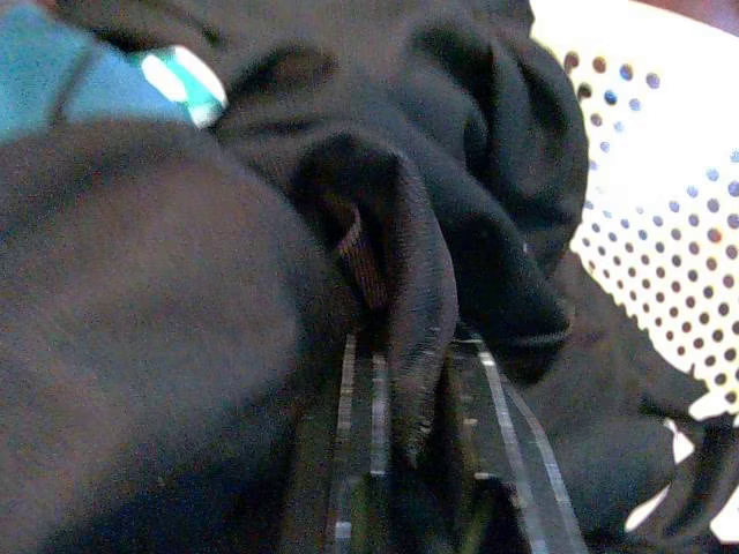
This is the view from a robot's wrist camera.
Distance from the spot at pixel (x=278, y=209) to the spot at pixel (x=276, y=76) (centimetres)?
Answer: 2.8 cm
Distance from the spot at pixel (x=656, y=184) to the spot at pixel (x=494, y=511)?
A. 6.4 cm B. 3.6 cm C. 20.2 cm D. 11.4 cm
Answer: C
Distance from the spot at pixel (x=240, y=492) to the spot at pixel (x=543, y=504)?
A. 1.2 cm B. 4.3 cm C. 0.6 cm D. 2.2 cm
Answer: B
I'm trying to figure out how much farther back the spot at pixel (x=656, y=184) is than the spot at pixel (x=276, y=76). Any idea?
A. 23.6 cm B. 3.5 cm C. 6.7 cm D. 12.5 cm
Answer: D
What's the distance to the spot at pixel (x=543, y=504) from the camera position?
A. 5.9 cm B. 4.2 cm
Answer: A
